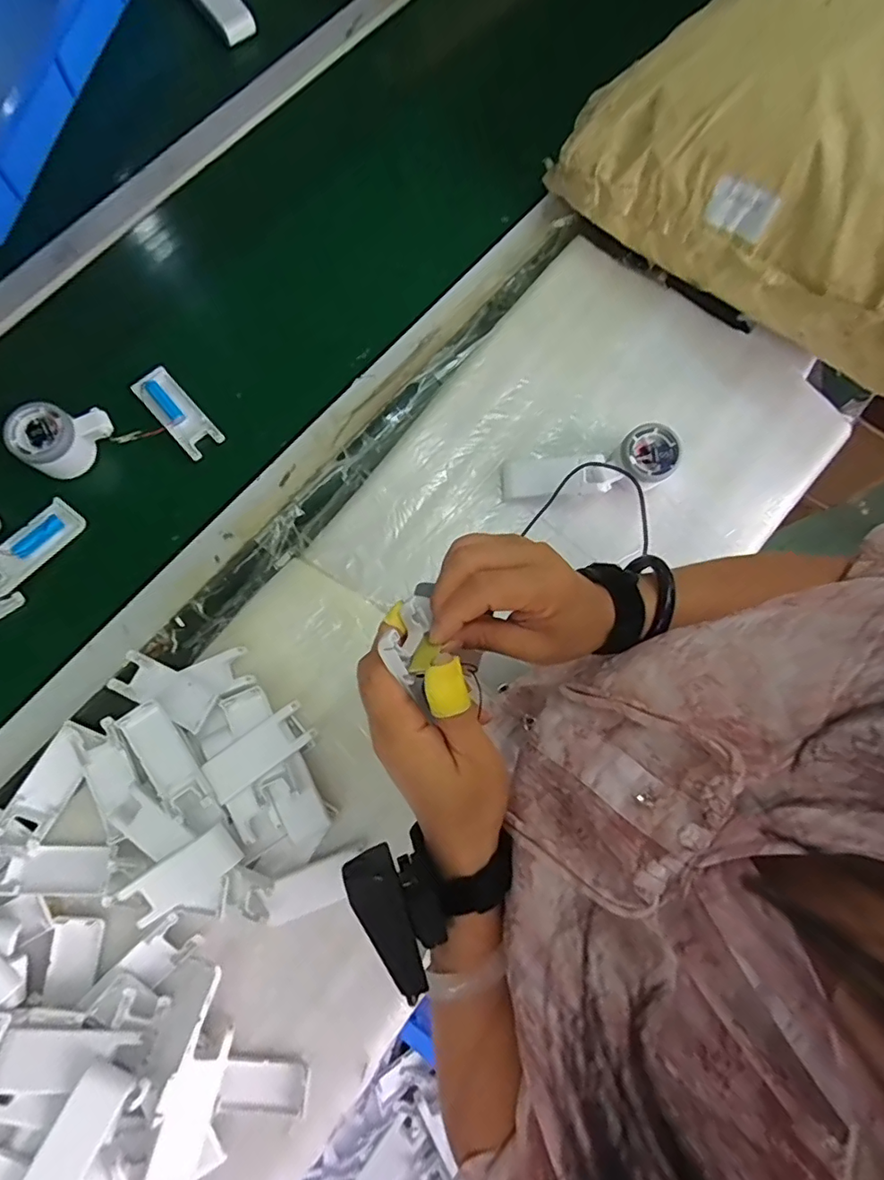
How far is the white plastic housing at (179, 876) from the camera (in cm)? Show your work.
Edges: (136, 923), (243, 853)
True span ≈ 11.0 cm
Apparent span = √((243 − 136)² + (923 − 853)²) = 128 px
Focal length ≈ 550 px
Distance = focal length × true span / apparent span = 550 × 11.0 / 128 = 47.3 cm
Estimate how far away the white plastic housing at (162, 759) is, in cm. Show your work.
Edges: (136, 708), (208, 829)
True span ≈ 12.4 cm
Apparent span = √((208 − 136)² + (829 − 708)²) = 141 px
Distance = focal length × true span / apparent span = 550 × 12.4 / 141 = 48.4 cm
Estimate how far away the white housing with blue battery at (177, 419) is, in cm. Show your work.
Edges: (134, 383), (202, 459)
True span ≈ 10.5 cm
Apparent span = √((202 − 134)² + (459 − 383)²) = 102 px
Distance = focal length × true span / apparent span = 550 × 10.5 / 102 = 56.6 cm
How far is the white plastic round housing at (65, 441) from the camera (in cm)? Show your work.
Edges: (2, 431), (114, 431)
True span ≈ 11.0 cm
Apparent span = 114 − 2 = 112 px
Distance = focal length × true span / apparent span = 550 × 11.0 / 112 = 54.0 cm
